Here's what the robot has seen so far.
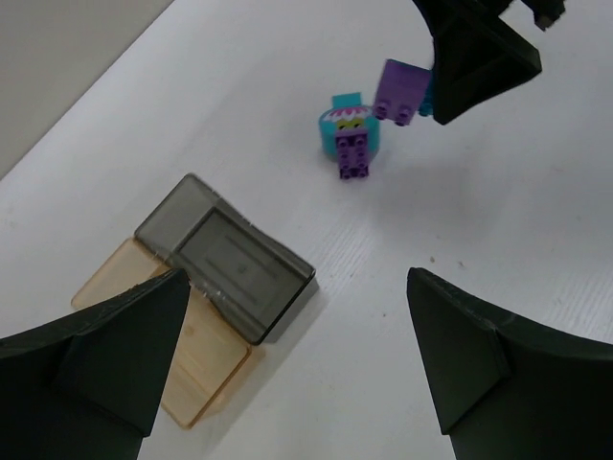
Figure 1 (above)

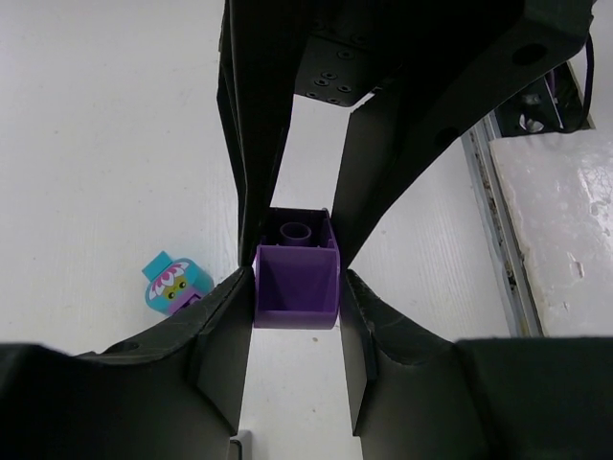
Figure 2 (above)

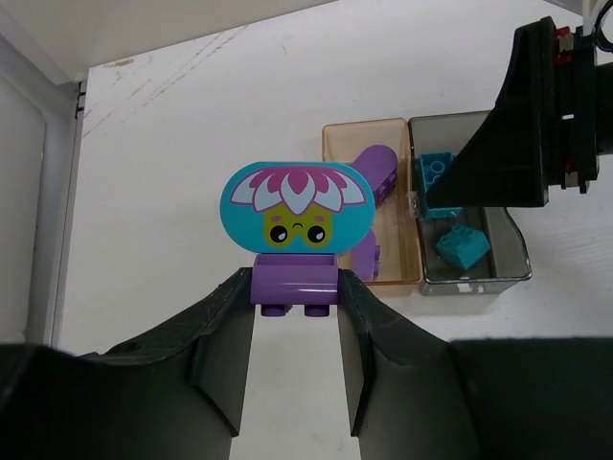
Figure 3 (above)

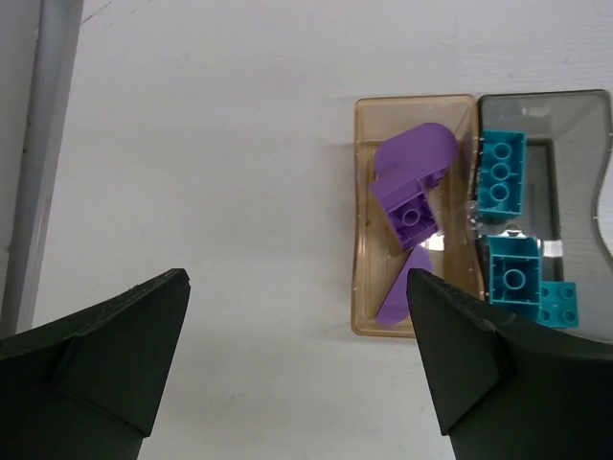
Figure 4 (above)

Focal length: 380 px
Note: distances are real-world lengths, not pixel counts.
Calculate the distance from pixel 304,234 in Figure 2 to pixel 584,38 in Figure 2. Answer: 11.2 cm.
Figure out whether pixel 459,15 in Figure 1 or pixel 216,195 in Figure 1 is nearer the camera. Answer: Pixel 459,15 in Figure 1.
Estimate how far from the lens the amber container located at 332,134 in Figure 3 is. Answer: 37.0 cm.
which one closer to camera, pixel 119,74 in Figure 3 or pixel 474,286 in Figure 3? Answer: Pixel 474,286 in Figure 3.
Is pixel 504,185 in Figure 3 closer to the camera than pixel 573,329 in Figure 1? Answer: Yes.
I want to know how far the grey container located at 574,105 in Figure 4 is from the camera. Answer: 29.6 cm.
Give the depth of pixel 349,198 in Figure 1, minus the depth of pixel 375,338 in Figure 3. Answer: 31.4 cm.
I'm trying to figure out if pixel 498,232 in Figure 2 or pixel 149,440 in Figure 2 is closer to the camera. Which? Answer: Pixel 149,440 in Figure 2.
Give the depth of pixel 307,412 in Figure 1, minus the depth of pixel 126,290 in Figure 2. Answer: -9.2 cm.
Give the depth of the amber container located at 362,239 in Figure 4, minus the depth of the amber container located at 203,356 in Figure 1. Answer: -5.7 cm.
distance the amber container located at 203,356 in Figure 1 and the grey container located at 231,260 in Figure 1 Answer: 9.8 cm.
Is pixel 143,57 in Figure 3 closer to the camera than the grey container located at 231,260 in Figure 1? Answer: No.
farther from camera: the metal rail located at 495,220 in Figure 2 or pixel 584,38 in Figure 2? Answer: The metal rail located at 495,220 in Figure 2.
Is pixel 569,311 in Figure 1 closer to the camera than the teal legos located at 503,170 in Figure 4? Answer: No.
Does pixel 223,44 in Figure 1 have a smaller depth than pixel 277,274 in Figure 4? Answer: No.
